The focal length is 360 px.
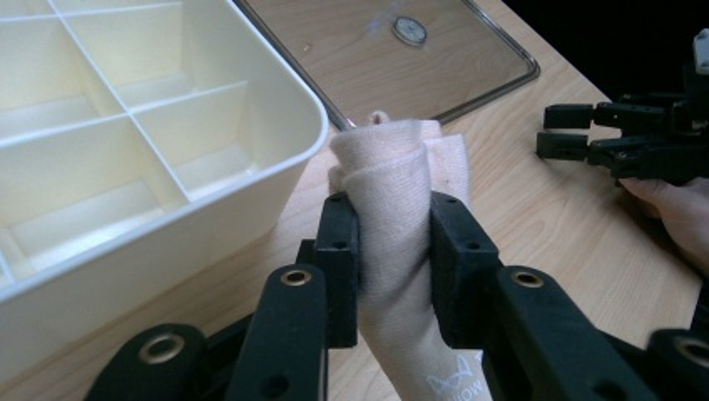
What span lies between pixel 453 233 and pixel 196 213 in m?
0.078

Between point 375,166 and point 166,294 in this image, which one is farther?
point 166,294

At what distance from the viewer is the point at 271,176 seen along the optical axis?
0.129 metres

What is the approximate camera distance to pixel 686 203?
11.08 inches

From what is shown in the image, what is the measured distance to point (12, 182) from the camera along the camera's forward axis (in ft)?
0.454

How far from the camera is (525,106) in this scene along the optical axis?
37.2 centimetres

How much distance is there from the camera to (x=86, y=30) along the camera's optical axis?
17.5cm

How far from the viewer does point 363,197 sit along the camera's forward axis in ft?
0.293

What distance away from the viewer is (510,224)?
0.894ft

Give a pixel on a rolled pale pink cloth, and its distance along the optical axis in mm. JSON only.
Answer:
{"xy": [398, 191], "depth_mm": 88}

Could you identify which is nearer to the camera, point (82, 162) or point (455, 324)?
point (455, 324)

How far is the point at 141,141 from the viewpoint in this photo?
0.502ft

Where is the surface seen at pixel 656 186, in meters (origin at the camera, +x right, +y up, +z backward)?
(0.242, 0.012, -0.288)

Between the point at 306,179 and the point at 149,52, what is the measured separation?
0.115 m

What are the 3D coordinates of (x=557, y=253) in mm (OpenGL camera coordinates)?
(154, -40, -275)

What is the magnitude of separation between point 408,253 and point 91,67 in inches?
6.51

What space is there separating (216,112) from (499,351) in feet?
0.557

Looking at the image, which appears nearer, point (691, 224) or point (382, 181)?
point (382, 181)

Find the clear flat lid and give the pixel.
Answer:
(393, 50)

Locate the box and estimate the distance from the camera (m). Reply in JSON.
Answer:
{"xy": [126, 151], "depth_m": 0.164}
